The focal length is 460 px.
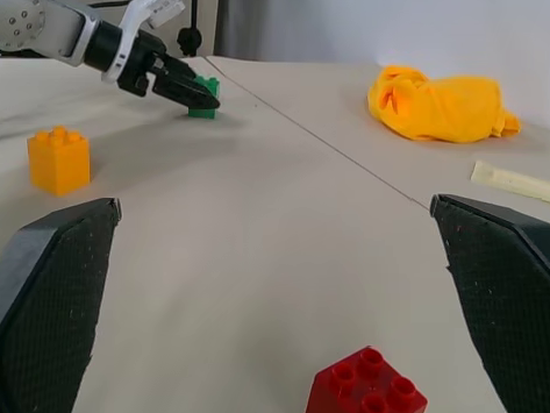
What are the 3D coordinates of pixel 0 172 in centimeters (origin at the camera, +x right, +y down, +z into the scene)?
(-21.5, -2.6, 34.9)

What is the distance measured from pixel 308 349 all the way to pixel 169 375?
7.1 centimetres

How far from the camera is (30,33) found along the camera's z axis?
379 mm

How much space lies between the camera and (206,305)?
25.8 centimetres

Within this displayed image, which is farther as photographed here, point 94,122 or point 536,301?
point 94,122

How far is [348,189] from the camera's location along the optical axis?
420mm

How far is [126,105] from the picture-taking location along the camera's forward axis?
51.8 centimetres

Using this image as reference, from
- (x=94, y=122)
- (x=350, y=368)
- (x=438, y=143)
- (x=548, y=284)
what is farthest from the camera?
(x=438, y=143)

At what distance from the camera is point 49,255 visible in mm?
69

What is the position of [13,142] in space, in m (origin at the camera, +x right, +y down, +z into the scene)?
(-0.233, -0.057, 0.395)

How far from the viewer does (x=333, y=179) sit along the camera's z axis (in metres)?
0.43

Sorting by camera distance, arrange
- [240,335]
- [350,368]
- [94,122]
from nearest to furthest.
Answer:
[350,368], [240,335], [94,122]

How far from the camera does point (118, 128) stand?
0.46m

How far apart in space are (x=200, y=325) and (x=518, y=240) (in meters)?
0.20

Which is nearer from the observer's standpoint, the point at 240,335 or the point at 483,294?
the point at 483,294

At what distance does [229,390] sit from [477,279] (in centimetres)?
15.4

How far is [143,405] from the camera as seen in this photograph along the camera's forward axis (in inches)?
7.84

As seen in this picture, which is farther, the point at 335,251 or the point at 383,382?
the point at 335,251

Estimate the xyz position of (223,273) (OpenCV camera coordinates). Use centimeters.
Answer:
(-3.2, 4.1, 28.4)

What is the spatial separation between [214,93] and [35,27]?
0.20 metres

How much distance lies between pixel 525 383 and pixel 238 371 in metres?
0.17

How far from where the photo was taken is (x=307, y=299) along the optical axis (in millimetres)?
275

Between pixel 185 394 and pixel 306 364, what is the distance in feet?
0.20
